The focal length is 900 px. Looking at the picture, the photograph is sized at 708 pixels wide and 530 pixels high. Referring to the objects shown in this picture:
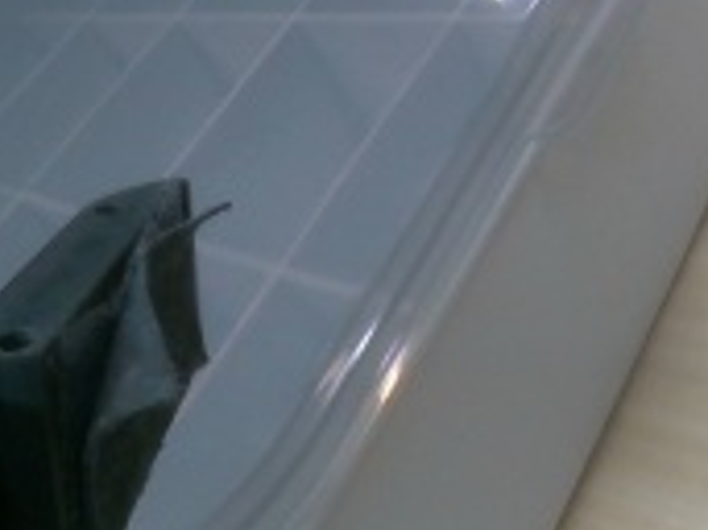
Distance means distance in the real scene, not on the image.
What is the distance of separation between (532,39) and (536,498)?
91 millimetres

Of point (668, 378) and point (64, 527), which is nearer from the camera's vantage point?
point (64, 527)

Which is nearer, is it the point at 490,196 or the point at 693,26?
the point at 490,196

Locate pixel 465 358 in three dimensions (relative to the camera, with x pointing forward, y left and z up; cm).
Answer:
(14.9, -1.9, -1.5)

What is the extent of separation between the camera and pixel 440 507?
0.512 feet

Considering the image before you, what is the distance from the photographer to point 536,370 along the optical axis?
6.65 inches

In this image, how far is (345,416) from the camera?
133mm

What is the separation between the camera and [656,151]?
0.186m

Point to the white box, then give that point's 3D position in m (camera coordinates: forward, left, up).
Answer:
(610, 279), at (0.185, -0.053, -0.003)

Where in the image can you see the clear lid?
(217,72)

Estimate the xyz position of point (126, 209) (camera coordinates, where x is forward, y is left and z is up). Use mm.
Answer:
(91, 22, 6)

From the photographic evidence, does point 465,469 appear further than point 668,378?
No

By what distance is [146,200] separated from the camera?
3.66 inches

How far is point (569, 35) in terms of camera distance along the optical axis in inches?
6.09

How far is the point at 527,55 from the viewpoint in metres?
0.154

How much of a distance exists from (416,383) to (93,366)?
7.2 cm

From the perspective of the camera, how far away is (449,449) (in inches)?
6.02

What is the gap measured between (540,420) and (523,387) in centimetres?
1.2

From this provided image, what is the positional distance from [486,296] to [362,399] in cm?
2.9
